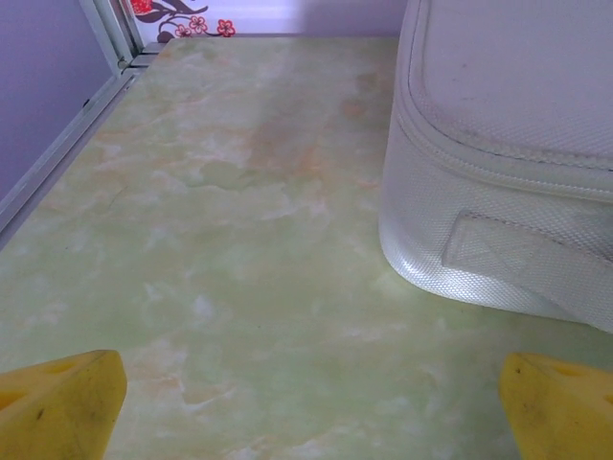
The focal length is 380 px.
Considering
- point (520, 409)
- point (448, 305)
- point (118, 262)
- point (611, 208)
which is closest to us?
point (520, 409)

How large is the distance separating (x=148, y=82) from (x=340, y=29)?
205mm

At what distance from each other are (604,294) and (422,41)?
0.12 meters

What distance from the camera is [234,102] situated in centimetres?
31.1

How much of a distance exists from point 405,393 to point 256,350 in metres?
0.07

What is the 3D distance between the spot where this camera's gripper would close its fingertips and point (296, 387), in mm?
75

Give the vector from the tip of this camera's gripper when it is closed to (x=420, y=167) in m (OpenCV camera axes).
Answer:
(0.041, -0.053, 0.042)

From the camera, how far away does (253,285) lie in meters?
0.20

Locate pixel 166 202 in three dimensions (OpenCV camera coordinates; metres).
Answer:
(-0.089, -0.017, 0.238)

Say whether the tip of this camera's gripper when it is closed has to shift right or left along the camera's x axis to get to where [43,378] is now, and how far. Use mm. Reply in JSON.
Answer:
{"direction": "left", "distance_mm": 54}

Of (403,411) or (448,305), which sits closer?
(403,411)

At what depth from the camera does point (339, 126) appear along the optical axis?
28.0 centimetres

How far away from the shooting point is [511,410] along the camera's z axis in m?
0.09

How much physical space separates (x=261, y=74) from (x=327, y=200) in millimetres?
173

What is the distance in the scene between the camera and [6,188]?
295mm

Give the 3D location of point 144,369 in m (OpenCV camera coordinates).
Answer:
(-0.073, 0.063, 0.169)

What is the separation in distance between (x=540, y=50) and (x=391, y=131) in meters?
0.07

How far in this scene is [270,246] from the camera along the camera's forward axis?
0.21 meters

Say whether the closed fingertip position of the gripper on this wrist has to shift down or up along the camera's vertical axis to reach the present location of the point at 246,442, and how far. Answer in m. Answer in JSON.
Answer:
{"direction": "down", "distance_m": 0.054}

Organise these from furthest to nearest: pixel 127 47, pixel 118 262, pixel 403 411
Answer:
pixel 127 47 > pixel 118 262 > pixel 403 411

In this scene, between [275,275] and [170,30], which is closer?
[275,275]

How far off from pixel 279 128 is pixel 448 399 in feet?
0.69

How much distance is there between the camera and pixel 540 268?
13.9cm

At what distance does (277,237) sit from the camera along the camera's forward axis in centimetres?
21.5

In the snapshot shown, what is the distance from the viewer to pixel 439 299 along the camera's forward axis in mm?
183

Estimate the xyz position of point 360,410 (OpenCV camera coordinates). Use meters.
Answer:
(0.022, 0.074, 0.153)

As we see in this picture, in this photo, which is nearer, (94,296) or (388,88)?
(94,296)
